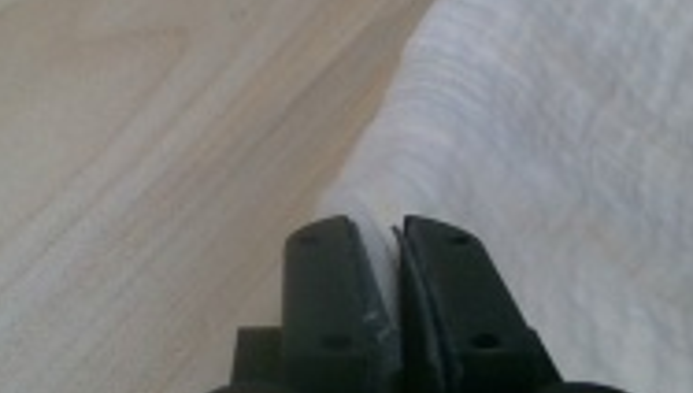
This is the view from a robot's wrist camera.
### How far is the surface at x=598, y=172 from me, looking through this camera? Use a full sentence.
Along the camera's viewing axis, the surface at x=598, y=172 is 19.4 centimeters out.

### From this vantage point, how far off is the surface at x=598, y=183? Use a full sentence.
The surface at x=598, y=183 lies at roughly 19.2 centimeters from the camera.

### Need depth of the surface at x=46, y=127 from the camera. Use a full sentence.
Relative to the camera, the surface at x=46, y=127 sits at a depth of 14.9 centimeters.

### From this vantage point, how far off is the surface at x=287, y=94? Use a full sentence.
In camera coordinates, the surface at x=287, y=94 has a depth of 17.7 centimeters.

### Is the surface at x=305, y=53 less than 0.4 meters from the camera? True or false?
True

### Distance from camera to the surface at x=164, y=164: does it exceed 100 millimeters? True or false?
True

